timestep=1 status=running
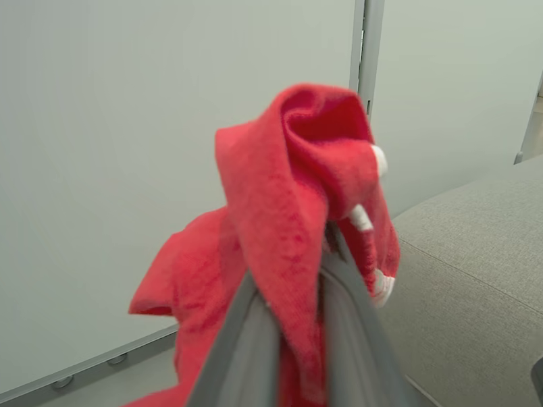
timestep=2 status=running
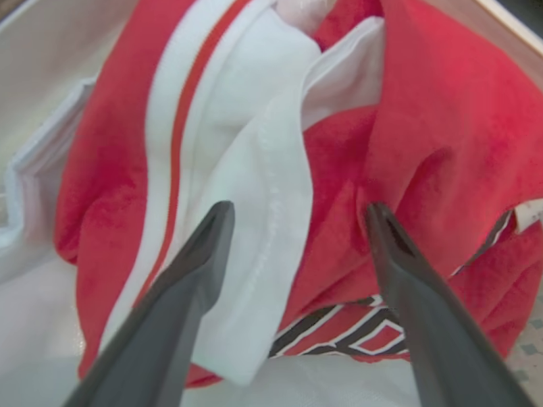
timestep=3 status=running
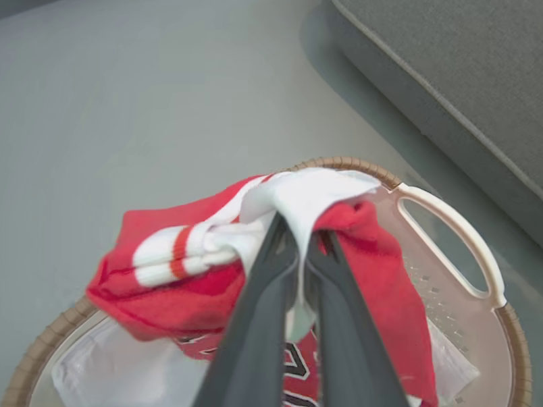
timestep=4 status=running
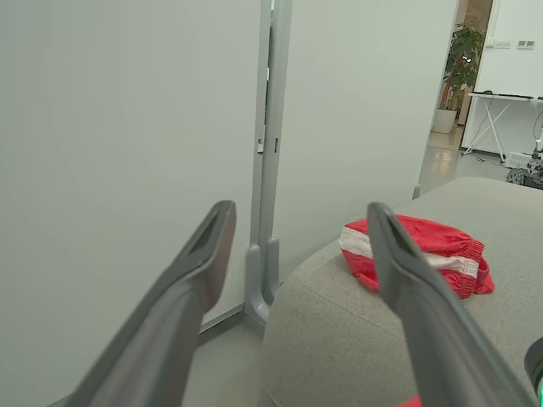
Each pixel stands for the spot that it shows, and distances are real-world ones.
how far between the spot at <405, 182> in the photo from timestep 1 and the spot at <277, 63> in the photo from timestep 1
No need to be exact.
It comes to 56 centimeters.
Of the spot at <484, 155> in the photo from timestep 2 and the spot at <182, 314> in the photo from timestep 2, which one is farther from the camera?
It's the spot at <484, 155> in the photo from timestep 2.
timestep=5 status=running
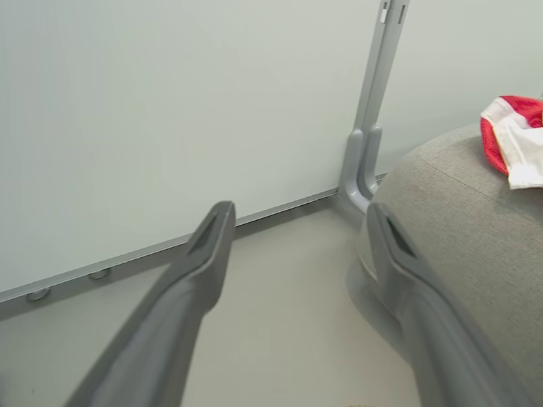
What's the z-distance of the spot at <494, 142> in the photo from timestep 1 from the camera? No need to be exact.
The depth is 116 centimeters.
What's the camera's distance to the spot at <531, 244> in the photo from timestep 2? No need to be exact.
I'd estimate 14 centimeters.
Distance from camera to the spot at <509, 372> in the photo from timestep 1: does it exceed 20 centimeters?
Yes
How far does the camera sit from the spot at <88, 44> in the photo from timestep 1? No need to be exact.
Somewhere near 44 centimeters.
